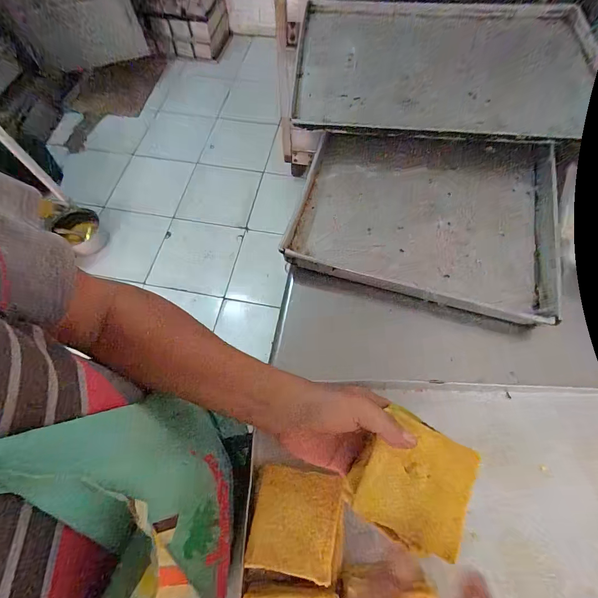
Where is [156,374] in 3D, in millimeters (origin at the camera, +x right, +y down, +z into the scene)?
(-130, 69, 288)

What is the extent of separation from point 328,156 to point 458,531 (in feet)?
1.88

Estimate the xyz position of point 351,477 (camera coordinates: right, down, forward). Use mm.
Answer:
(50, 169, 299)

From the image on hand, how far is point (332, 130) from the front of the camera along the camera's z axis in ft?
1.90

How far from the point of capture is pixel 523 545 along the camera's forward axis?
34.9 centimetres

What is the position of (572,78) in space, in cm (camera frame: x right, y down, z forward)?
(53.0, -42.8, 61.2)

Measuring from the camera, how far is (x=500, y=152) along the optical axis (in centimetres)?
57.3

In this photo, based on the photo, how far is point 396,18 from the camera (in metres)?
0.78

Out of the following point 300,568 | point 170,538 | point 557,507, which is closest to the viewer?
point 170,538

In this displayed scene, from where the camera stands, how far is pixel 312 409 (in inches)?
11.59

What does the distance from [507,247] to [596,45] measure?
0.43m

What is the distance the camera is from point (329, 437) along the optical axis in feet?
0.97

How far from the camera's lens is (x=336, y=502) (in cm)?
34.6

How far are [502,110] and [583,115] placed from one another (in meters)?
0.15

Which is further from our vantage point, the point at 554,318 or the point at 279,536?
the point at 554,318

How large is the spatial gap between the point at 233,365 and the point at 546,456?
390 mm

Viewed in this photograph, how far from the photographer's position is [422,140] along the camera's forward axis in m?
0.58

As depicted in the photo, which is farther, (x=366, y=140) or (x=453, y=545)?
(x=366, y=140)

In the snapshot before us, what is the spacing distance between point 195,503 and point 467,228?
1.805 feet

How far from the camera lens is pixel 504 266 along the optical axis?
0.50m

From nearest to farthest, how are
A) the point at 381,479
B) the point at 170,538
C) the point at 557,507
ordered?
the point at 170,538, the point at 381,479, the point at 557,507

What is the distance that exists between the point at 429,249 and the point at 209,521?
1.528 feet

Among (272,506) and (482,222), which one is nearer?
(272,506)
